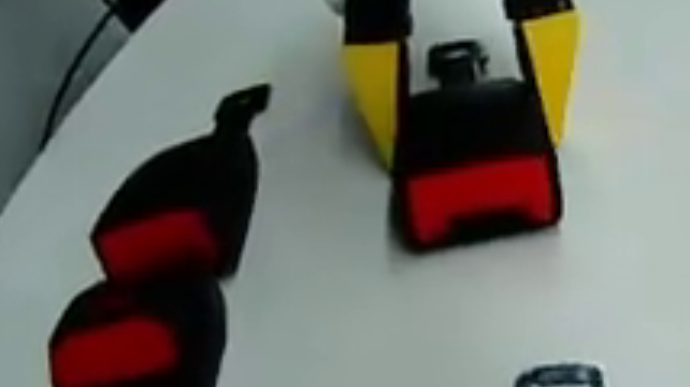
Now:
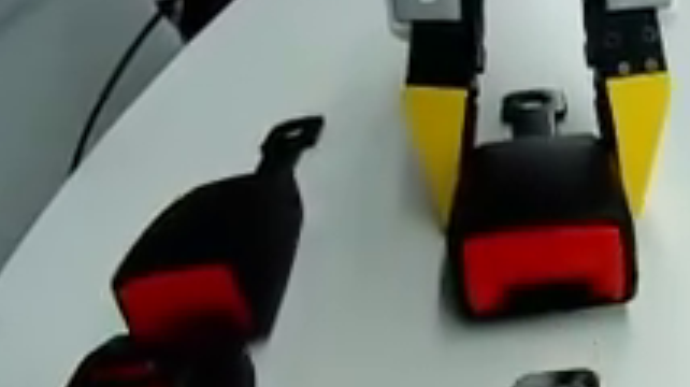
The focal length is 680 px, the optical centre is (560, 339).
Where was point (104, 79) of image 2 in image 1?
[56, 70]
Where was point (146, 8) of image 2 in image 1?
[94, 4]
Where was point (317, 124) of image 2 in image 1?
[265, 91]
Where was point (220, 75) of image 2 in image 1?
[168, 57]
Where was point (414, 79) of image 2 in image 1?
[350, 40]
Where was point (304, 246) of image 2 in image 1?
[262, 195]
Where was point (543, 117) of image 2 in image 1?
[467, 65]
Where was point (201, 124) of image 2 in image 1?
[154, 101]
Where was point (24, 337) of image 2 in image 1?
[2, 308]
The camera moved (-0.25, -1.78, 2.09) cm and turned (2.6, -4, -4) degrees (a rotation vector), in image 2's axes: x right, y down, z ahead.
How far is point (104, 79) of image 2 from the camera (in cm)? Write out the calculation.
Same point in image 1: (56, 70)
Lens distortion: too large to triangulate
Depth: about 37.6 cm
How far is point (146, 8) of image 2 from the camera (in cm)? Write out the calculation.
Same point in image 1: (94, 4)
Lens distortion: too large to triangulate
Depth: about 41.0 cm
